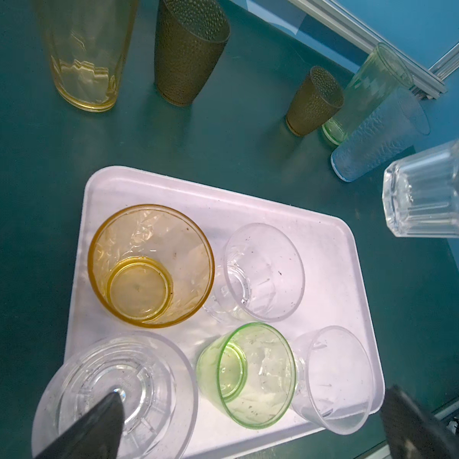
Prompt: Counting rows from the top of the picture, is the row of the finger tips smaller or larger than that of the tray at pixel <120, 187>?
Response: larger

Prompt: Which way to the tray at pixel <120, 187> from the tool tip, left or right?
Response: left

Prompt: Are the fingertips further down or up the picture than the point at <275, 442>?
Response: up

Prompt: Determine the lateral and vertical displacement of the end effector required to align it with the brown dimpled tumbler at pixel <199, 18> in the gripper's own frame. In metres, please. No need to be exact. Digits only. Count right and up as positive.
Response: -0.05, 0.18

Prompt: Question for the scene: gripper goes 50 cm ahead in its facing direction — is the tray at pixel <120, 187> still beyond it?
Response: no

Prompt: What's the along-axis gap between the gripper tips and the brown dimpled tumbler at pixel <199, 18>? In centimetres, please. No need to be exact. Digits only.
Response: 30

